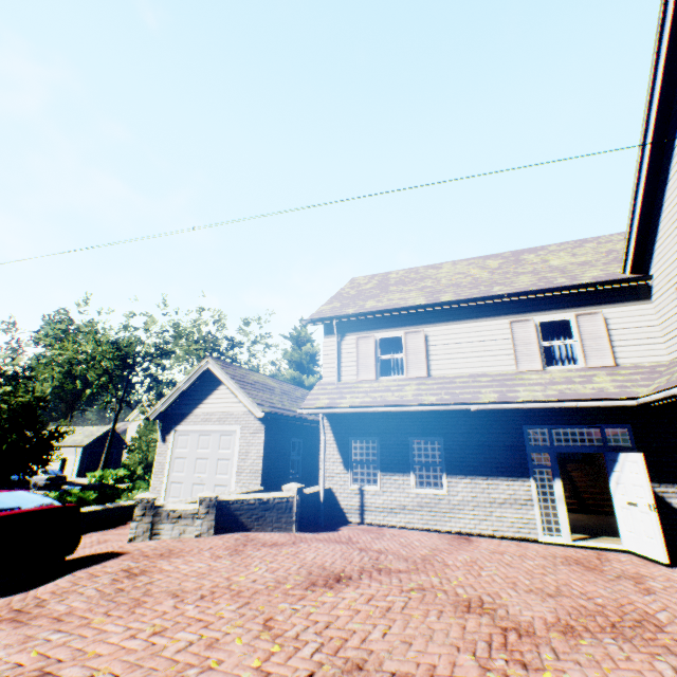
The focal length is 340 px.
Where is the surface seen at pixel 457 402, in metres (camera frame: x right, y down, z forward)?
(3.30, 1.77, 9.38)

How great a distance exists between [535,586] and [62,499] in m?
16.5

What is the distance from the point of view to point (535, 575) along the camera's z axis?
6.39m

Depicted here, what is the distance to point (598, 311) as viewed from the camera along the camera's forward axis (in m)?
9.77

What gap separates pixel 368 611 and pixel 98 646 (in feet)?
10.1

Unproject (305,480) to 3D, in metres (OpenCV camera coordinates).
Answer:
(-1.51, 6.43, 15.29)

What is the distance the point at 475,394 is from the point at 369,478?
14.8ft

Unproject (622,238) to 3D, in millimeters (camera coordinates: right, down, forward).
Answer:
(11688, -4114, 13930)

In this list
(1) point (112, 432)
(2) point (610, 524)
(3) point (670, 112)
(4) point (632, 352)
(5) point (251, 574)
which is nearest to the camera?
(5) point (251, 574)

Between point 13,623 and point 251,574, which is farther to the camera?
point 251,574

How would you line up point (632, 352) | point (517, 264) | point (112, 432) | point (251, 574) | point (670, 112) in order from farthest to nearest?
point (112, 432) → point (517, 264) → point (632, 352) → point (670, 112) → point (251, 574)

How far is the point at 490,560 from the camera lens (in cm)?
727

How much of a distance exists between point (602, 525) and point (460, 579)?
7.88 metres

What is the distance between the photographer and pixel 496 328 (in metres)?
10.8

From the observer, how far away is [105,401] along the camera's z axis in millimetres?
35219

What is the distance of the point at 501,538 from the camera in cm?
934

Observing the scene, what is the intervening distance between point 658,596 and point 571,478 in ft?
32.9

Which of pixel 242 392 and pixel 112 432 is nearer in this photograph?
pixel 242 392

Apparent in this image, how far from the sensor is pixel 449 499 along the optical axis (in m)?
9.88

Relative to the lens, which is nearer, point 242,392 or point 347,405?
point 347,405

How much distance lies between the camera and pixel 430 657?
11.6 ft

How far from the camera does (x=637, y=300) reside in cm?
960

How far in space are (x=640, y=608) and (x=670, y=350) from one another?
6.68 metres
